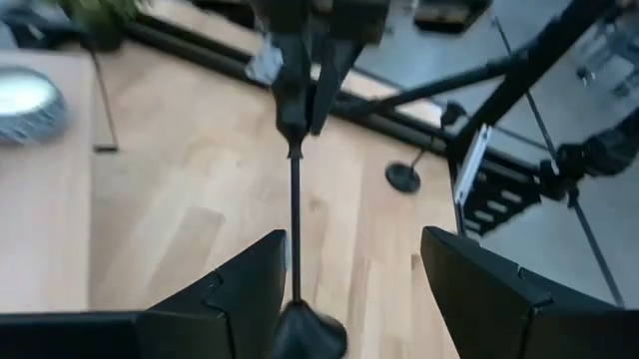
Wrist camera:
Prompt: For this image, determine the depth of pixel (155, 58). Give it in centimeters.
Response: 57.3 cm

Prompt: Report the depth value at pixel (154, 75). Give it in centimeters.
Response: 54.8 cm

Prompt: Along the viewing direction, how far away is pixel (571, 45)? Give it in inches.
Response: 18.7 in

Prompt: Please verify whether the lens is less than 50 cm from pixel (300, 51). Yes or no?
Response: Yes

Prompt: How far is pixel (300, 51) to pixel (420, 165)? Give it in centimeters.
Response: 49.7 cm

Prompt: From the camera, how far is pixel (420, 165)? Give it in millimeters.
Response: 635 mm

